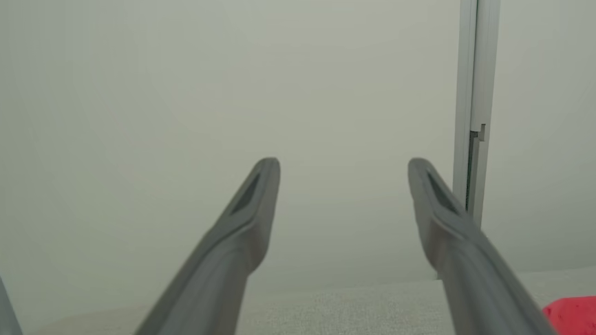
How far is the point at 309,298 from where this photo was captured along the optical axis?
42.1 centimetres

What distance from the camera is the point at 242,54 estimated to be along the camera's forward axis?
60.3 cm

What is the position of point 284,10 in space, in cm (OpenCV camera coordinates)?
(-2.4, -27.1, 57.3)

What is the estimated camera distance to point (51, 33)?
62.5 cm

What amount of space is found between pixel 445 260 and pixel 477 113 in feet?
2.017

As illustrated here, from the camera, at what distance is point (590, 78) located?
541 mm

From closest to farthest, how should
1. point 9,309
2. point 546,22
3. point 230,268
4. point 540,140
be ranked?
point 230,268 < point 546,22 < point 540,140 < point 9,309

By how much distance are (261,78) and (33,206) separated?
52.8cm

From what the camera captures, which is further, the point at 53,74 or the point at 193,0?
the point at 53,74

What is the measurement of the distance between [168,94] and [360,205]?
414 millimetres

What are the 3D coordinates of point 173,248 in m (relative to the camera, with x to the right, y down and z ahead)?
(-0.247, 0.164, 0.735)

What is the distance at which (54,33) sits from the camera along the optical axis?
2.050ft

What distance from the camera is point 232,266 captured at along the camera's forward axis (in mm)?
76

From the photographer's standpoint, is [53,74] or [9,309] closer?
[53,74]

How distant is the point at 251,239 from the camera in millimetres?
83

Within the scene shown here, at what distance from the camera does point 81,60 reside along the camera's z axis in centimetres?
63.5

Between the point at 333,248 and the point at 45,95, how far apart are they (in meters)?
0.609

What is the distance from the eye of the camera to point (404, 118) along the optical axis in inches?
23.85

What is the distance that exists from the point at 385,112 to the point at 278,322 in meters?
0.397

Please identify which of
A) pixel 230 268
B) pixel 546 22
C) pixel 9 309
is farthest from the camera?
pixel 9 309

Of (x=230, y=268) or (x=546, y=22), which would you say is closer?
(x=230, y=268)

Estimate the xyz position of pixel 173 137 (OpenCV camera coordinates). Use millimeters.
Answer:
(-229, -56, 662)

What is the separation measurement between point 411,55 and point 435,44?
4.8 cm
